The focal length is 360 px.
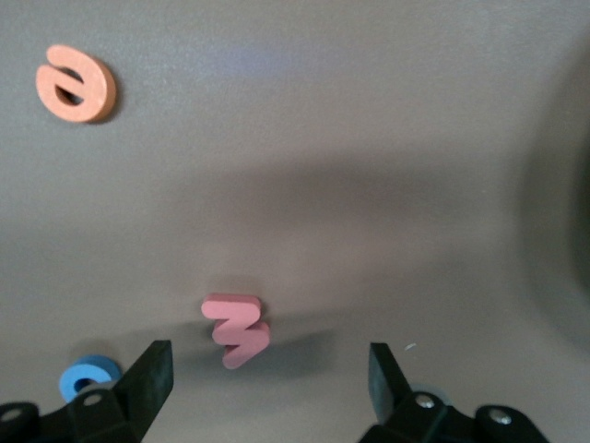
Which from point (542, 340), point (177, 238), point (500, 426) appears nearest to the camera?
point (500, 426)

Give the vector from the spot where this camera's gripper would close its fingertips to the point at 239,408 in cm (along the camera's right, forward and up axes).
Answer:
(-1.8, 1.5, -3.4)

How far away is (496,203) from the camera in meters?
0.159

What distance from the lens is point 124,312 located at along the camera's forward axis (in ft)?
0.535

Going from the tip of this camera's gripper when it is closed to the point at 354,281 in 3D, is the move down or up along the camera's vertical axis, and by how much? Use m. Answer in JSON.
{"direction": "up", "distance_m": 0.032}

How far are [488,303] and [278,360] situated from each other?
0.344 ft

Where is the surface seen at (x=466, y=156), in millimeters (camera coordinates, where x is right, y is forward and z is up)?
(73, 154, 29)

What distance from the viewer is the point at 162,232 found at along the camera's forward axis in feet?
0.509

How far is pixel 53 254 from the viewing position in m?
0.155

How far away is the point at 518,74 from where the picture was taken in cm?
14.6

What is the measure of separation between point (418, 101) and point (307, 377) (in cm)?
13.8

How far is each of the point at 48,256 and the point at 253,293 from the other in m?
0.091

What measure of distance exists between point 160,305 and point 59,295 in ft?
0.148

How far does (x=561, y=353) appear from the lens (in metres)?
0.180

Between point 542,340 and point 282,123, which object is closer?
point 282,123

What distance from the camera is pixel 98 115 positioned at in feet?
0.453

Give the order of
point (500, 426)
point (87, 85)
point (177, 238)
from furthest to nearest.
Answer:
point (177, 238) → point (87, 85) → point (500, 426)

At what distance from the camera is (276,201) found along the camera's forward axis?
154mm

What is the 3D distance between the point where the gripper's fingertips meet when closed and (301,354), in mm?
17

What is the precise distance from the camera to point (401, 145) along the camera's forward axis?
15.1 cm

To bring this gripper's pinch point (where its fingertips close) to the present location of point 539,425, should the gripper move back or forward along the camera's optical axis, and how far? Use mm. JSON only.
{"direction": "forward", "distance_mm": 27}

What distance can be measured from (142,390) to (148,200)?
0.074 m

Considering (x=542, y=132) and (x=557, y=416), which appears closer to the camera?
(x=542, y=132)

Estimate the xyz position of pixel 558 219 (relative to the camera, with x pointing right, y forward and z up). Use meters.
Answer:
(0.119, 0.161, 0.002)

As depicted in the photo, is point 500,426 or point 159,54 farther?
point 159,54

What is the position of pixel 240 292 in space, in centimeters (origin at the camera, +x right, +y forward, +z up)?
(-2.6, 16.4, -3.2)
